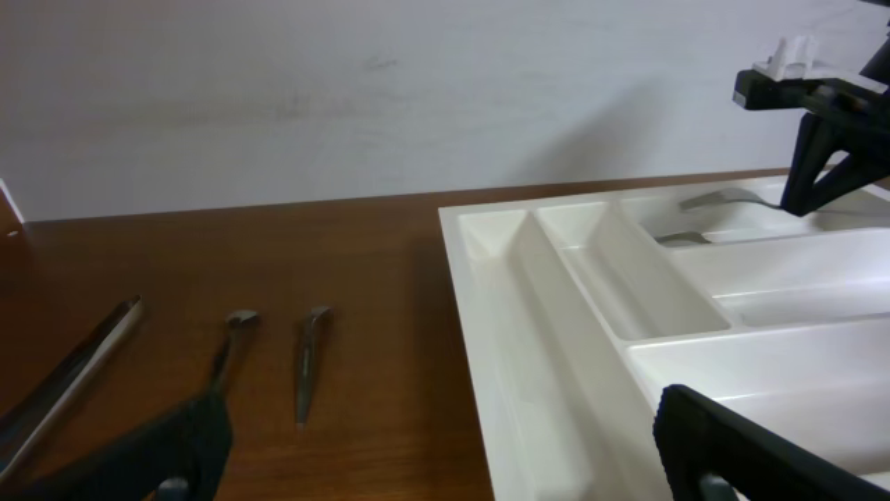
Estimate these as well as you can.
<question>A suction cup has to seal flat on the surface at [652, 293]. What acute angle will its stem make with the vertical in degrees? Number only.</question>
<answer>78</answer>
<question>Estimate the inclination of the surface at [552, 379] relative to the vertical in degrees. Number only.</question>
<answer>88</answer>
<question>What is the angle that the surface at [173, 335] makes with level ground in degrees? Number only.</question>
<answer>0</answer>
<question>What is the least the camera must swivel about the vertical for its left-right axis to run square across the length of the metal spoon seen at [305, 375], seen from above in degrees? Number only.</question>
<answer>3</answer>
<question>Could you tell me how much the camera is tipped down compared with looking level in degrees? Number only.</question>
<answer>31</answer>
